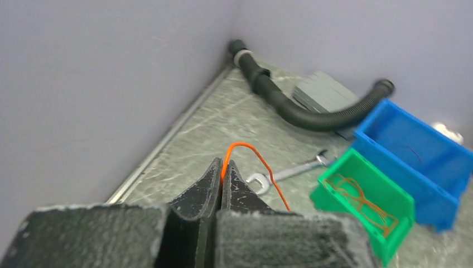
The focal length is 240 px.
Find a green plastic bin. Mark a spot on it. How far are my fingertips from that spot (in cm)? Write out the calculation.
Where the fingertips would meet: pixel (226, 163), depth: about 14.9 cm
Green plastic bin: pixel (339, 200), depth: about 41.8 cm
Ahead = object depth - fingertip depth = 41.8 - 14.9 = 26.9 cm
Right of the fingertips: about 18.7 cm
Down from the fingertips: about 9.6 cm
Total distance = sqrt(ahead^2 + right^2 + down^2) = sqrt(26.9^2 + 18.7^2 + 9.6^2) = 34.1 cm
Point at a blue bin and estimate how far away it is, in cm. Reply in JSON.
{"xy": [423, 160], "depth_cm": 54.7}
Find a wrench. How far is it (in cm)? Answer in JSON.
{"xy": [319, 161], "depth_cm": 54.7}
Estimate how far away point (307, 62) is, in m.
0.69
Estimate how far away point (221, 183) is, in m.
0.10
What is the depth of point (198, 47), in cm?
55.3
